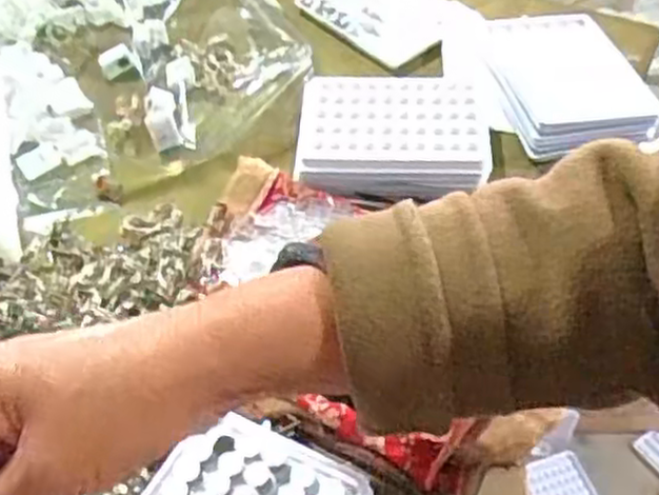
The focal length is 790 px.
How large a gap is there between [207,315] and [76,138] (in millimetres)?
337

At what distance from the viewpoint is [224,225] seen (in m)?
0.50

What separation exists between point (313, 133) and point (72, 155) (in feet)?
0.58

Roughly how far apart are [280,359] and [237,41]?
41.4 cm

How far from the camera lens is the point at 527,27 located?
0.61 m

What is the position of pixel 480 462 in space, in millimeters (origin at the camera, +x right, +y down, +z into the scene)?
(77, 109, 405)

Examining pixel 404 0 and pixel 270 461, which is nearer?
pixel 270 461

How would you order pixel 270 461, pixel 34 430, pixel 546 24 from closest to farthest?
pixel 34 430, pixel 270 461, pixel 546 24

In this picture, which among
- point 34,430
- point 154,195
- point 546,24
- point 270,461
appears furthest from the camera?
point 546,24

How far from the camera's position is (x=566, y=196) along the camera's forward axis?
1.001 ft

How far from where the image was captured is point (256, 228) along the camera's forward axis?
0.50 metres

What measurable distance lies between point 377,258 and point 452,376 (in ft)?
0.17

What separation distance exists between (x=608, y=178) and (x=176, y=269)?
0.26 meters

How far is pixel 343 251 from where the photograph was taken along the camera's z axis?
29.5 cm

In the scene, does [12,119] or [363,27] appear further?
[363,27]

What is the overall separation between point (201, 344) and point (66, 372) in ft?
0.16

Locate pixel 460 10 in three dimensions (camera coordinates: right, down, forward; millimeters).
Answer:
(110, -198, 659)

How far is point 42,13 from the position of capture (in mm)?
664

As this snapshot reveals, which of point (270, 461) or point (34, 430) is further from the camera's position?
point (270, 461)

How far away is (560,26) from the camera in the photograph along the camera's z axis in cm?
62.2

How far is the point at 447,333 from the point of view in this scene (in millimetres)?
287

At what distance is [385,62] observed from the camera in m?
0.64

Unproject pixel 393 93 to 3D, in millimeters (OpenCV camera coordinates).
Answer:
(45, -108, 556)
